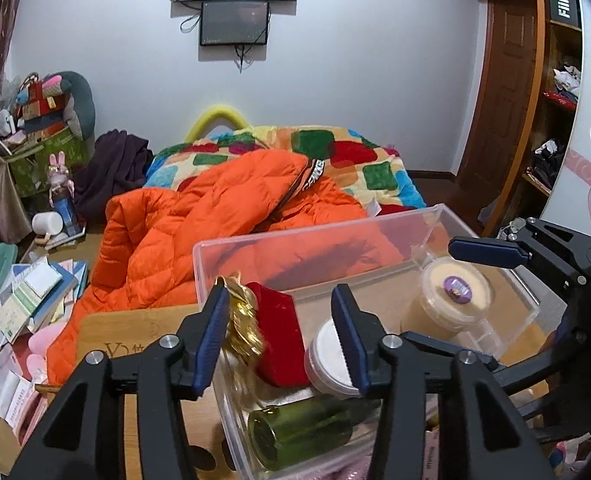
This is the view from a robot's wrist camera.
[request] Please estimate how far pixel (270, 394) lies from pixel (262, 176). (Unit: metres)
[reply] 0.266 metres.
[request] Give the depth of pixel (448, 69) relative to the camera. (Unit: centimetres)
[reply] 154.6 centimetres.
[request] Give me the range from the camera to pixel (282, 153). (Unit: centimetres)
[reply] 39.5 centimetres.
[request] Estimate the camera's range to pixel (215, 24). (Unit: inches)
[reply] 41.4 inches.
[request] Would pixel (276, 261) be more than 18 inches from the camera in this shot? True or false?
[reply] False.
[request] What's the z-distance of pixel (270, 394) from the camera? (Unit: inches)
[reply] 6.3 inches.
